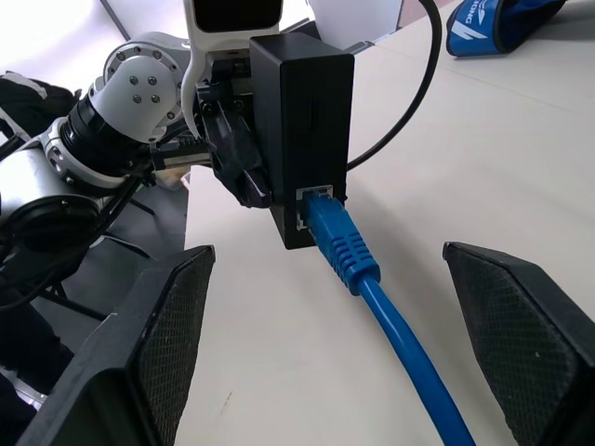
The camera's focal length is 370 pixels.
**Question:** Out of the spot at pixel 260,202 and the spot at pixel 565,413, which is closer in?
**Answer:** The spot at pixel 565,413.

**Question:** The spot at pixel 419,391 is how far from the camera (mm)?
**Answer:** 80 millimetres.

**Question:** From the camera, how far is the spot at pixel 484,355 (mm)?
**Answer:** 81 millimetres.

